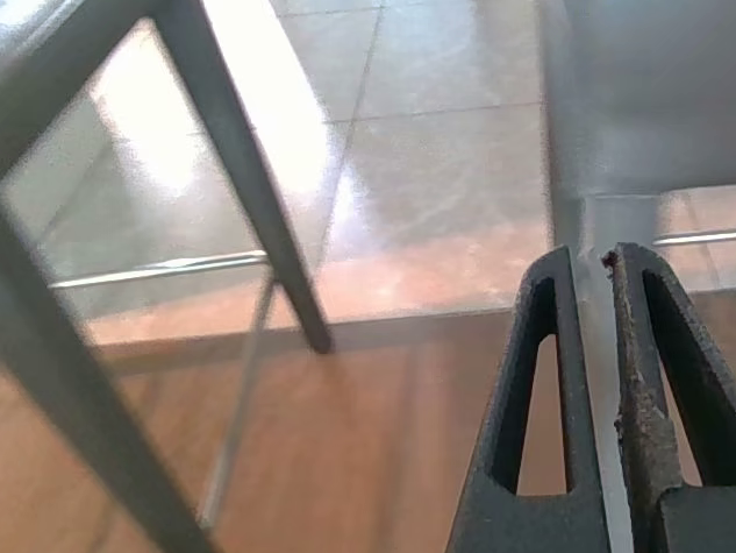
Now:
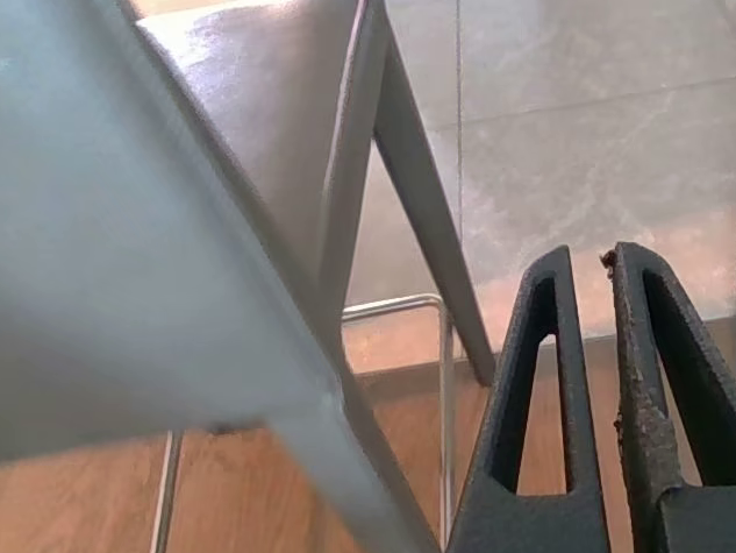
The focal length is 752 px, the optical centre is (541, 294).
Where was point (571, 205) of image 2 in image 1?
[442, 196]
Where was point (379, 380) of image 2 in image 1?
[217, 342]
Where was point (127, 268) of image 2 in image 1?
out of view
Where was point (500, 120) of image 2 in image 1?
[393, 118]
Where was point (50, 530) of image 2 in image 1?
out of view
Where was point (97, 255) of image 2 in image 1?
out of view
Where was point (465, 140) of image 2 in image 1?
[356, 134]
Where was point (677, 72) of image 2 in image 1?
hidden
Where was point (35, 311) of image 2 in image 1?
out of view
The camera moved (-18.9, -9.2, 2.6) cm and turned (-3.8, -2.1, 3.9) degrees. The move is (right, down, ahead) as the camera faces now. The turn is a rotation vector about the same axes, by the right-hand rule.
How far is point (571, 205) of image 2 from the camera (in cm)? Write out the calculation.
In image 1: (442, 196)
Lens distortion: small
Without the rotation = (442, 196) rotated by (3.8, 2.1, -3.9) degrees = (461, 151)
Disparity in x = 461 − 571 = -110 px
Pixels from centre = 461 − 541 = -80 px
Depth = (focal length × move right − pixels from centre × move ahead) ÷ disparity = (752 × (-18.9) − (-80) × 2.6) ÷ (-110) = (-14212.8 − (-208)) ÷ (-110) = -14004.8 ÷ (-110) = 127.3 cm
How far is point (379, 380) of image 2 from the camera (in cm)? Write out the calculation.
In image 1: (217, 342)
Lens distortion: small
Without the rotation = (217, 342) rotated by (3.8, 2.1, -3.9) degrees = (252, 312)
Disparity in x = 252 − 379 = -127 px
Pixels from centre = 252 − 541 = -289 px
Depth = (focal length × move right − pixels from centre × move ahead) ÷ disparity = (752 × (-18.9) − (-289) × 2.6) ÷ (-127) = (-14212.8 − (-751.4)) ÷ (-127) = -13461.4 ÷ (-127) = 106.0 cm
